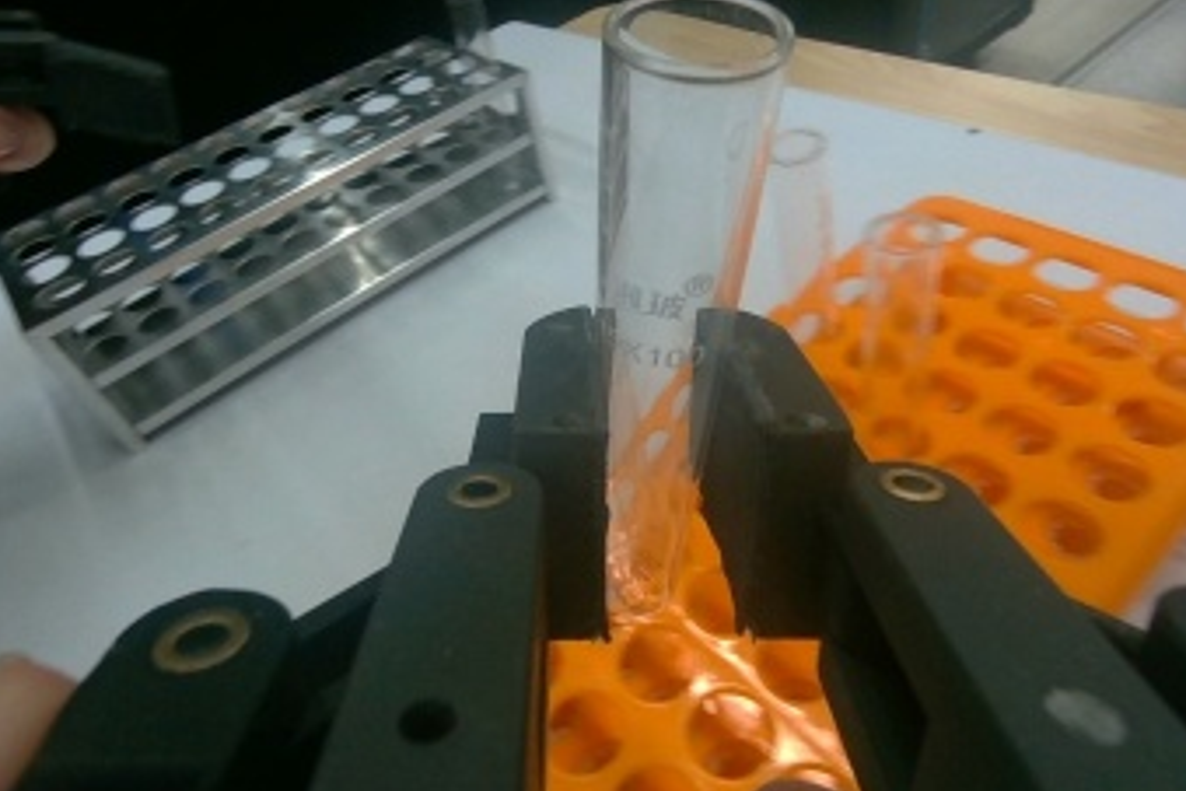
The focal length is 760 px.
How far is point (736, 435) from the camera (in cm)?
8.4
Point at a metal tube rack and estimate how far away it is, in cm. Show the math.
Location: (190, 320)
Edges: (40, 353), (531, 122)
Span in pixels = sqrt((531 - 40)^2 + (353 - 122)^2) = 543 px
Actual span: about 23.9 cm
Depth = focal length * actual span / span in pixels = 760 * 23.9 / 543 = 33.5 cm
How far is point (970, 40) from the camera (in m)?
1.71
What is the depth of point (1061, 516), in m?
0.18
